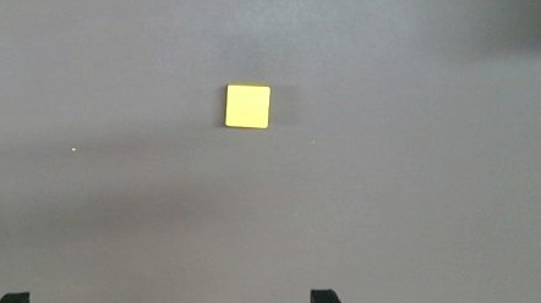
Measured across, the block comes to 2.0 in.
The estimated depth of the block from the camera is 22.0 in.
